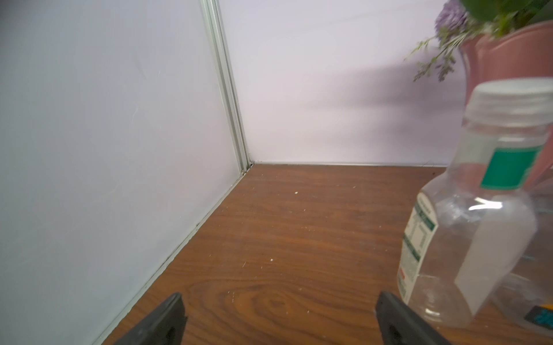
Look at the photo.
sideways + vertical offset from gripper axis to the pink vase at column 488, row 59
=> 204 mm right / 108 mm up.
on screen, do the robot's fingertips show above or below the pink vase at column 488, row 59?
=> Below.
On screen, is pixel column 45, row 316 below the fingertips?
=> Yes.
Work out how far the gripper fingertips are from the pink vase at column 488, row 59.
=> Approx. 280 mm.
